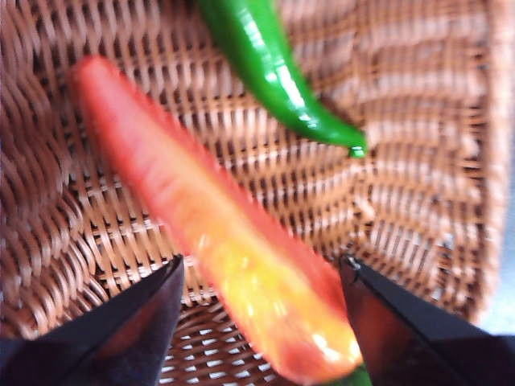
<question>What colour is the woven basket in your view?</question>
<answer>The basket is brown.</answer>
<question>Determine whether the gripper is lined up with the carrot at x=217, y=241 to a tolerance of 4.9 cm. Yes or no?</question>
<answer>yes</answer>
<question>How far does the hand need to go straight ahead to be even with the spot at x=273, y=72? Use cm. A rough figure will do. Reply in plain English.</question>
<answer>Approx. 4 cm.</answer>
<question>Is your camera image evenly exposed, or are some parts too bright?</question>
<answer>Some parts are too bright, with glare on the shiny items and a washed-out right side.</answer>
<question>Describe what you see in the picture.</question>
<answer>I see a woven basket holding an orange-red carrot-like item and a shiny green pepper-like item, with two dark gripper fingers at the bottom on either side of the orange one.</answer>
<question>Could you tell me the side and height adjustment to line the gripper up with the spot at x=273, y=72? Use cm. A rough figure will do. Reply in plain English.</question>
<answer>Adjust 0 cm to the right and 7 cm up.</answer>
